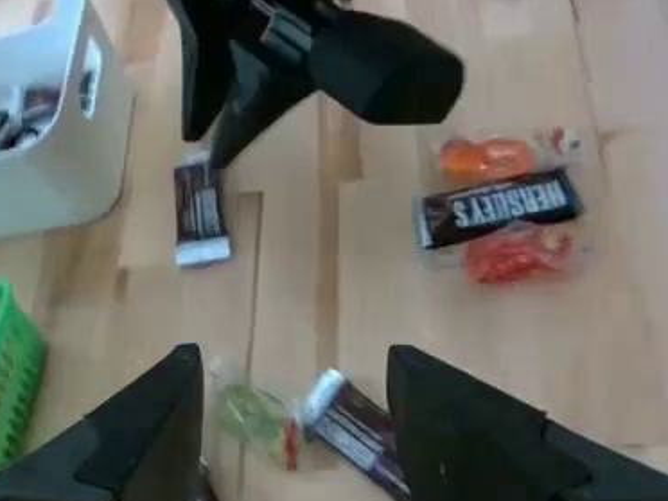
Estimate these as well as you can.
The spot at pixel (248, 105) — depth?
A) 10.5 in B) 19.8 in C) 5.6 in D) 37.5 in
A) 10.5 in
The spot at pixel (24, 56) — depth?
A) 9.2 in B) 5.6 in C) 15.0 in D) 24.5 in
C) 15.0 in
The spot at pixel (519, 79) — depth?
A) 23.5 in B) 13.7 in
B) 13.7 in
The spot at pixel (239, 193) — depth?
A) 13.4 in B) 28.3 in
A) 13.4 in
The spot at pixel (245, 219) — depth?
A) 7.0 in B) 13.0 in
B) 13.0 in
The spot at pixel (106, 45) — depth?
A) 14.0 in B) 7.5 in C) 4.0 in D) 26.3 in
A) 14.0 in
